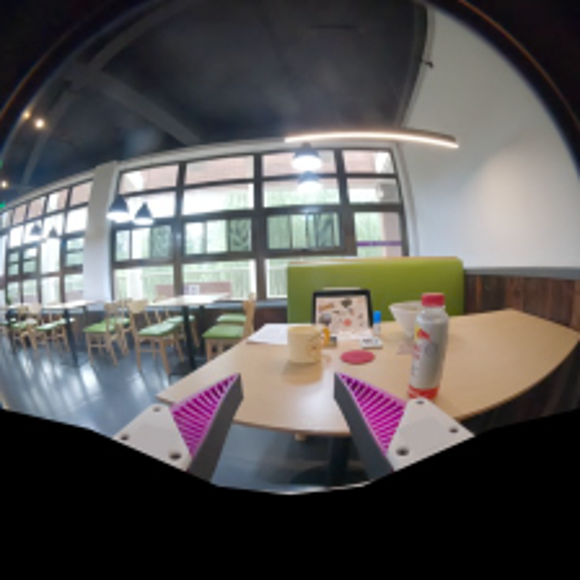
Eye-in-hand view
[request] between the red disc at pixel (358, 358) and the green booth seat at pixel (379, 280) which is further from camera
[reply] The green booth seat, it's more distant.
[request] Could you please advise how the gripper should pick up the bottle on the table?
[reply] Close the jaws gently around the middle of its body and keep it upright as you lift.
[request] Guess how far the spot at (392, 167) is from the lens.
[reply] It's 2.93 m away.
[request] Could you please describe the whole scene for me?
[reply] The view shows an indoor seating area with a dark ceiling, hanging lamps and large gridded windows. In front is a light wooden table holding a cup, a bottle, a bowl and a few other items, with a green padded seat behind it. More tables and wooden chairs with green seats stand to the left.
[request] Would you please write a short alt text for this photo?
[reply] A two-jawed gripper faces a wooden table in a bright dining area with large windows.
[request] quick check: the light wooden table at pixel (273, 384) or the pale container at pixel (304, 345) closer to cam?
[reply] It's the light wooden table.
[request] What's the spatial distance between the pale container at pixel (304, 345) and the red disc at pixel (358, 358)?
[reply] About 0.14 m.
